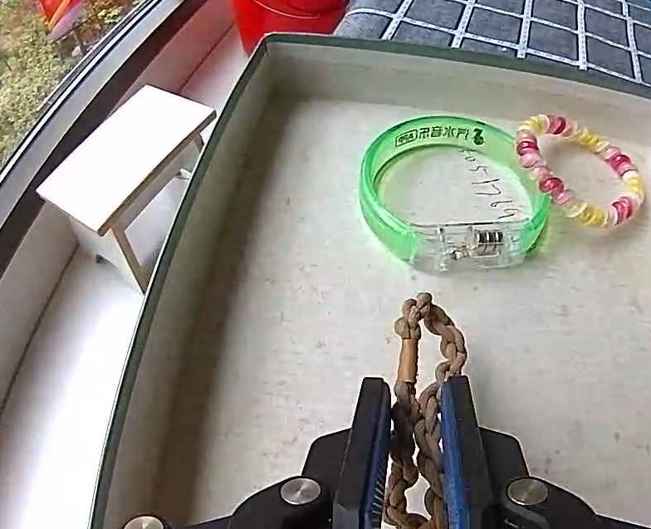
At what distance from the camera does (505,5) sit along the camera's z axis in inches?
11.91

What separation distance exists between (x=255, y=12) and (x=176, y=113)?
384 millimetres

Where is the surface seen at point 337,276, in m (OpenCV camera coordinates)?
(0.004, 0.004, 0.184)

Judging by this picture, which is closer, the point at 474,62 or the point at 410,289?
the point at 410,289

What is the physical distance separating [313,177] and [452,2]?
0.185m

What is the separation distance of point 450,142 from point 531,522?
0.178 meters

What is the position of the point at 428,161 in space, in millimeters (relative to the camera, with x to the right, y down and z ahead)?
(43, -44, 213)

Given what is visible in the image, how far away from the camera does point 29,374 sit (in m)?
0.760

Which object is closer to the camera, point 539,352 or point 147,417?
point 147,417

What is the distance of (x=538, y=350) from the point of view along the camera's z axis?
0.163 metres

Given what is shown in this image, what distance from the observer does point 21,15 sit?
2.235 feet

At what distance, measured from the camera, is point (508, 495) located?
0.242 ft

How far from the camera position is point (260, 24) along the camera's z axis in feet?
3.430

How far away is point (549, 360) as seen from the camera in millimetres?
161

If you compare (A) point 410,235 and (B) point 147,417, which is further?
(A) point 410,235

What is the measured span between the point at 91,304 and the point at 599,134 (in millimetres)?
828

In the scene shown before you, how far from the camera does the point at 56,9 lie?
756mm

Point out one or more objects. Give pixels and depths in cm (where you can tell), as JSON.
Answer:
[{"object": "green bangle", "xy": [378, 193]}, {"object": "pink-and-yellow bead bracelet", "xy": [619, 173]}, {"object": "white stool", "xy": [128, 183], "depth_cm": 71.7}, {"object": "brown braided bracelet", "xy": [420, 348]}]
